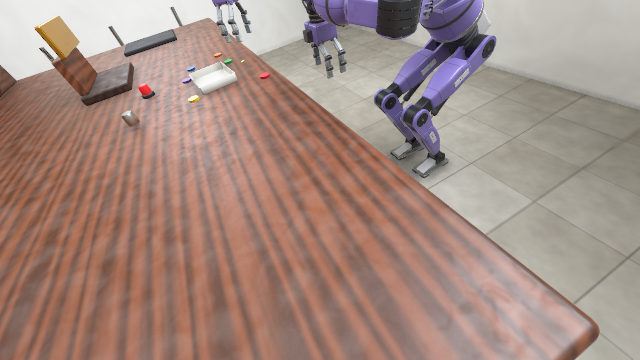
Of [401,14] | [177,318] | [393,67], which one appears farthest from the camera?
[393,67]

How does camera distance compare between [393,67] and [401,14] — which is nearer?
[401,14]

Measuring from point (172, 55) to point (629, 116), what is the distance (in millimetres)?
2798

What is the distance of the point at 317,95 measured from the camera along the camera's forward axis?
2.459m

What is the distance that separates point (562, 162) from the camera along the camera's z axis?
1400 mm

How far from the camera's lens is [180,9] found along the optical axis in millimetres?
2943

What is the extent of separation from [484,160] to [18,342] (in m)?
1.876

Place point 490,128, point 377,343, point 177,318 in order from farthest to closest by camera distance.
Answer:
point 490,128 > point 177,318 > point 377,343

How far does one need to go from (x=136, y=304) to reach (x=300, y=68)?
295.7 centimetres

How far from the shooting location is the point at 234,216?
22.37 inches

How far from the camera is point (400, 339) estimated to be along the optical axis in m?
0.353

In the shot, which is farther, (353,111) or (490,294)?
(353,111)

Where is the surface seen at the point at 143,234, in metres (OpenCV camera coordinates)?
(-0.398, 0.123, 0.582)

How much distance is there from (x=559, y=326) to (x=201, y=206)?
662 millimetres

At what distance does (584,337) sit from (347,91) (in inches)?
91.37

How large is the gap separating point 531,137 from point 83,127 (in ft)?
7.635

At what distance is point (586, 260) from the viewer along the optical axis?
1046 mm

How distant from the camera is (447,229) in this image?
452 millimetres

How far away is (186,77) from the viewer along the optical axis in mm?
1273

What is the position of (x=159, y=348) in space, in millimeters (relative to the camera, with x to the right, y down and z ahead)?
(-251, 264, 404)

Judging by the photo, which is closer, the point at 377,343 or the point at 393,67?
the point at 377,343

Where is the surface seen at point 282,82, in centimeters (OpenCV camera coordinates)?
(-14.8, -38.4, 101.7)

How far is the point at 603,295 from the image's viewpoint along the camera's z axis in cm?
95.4
